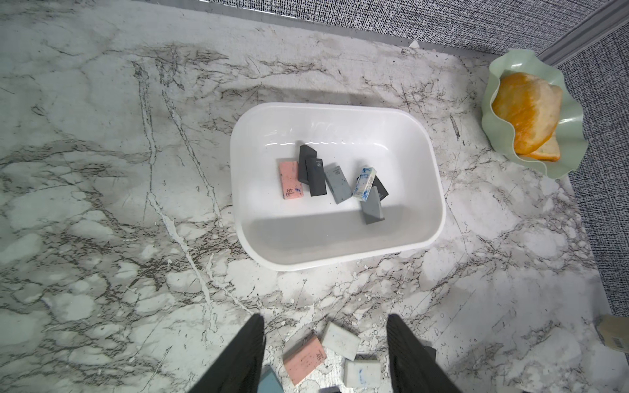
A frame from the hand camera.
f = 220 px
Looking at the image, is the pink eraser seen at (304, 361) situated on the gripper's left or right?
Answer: left
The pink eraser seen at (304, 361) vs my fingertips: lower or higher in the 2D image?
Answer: Lower
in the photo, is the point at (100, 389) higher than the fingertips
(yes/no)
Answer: No
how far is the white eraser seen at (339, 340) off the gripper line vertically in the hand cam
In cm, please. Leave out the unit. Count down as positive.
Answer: 16
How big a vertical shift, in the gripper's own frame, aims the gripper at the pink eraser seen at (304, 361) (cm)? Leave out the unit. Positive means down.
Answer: 16
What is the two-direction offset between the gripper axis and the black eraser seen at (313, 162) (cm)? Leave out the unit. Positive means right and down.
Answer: [-1, 0]
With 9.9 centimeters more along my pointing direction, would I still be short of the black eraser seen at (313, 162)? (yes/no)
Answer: Yes
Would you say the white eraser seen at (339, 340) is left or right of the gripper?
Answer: right
